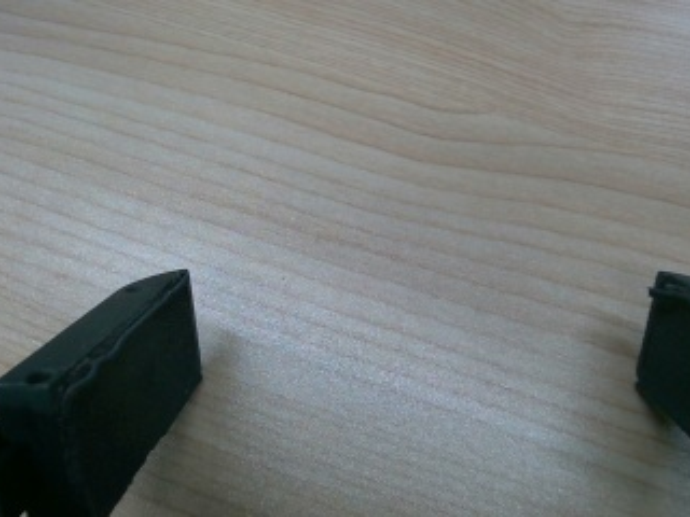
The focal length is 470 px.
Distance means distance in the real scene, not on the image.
I'd like to know the distance between the spot at 591,218 and the spot at 425,278. Answer: 0.044m.
In terms of distance to the camera, which is greater: the spot at 425,278 or the spot at 145,149? Answer: The spot at 145,149.
distance camera the spot at 341,393 Answer: 0.095m.
